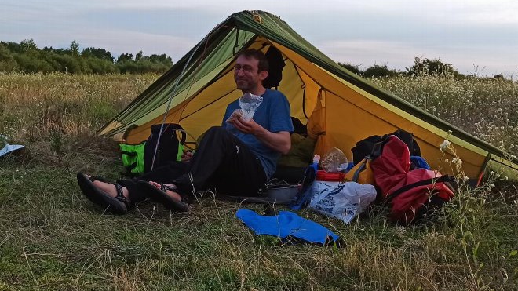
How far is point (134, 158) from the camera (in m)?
4.71
